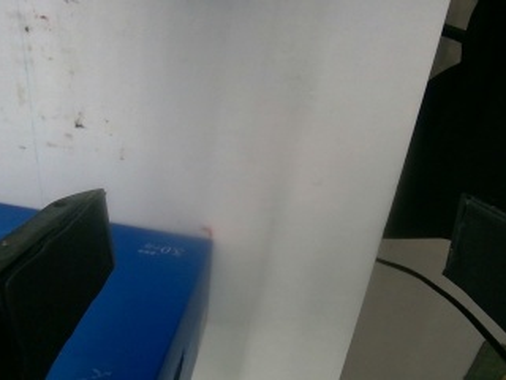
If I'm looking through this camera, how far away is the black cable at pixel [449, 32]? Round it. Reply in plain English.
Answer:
I'd estimate 27 inches.
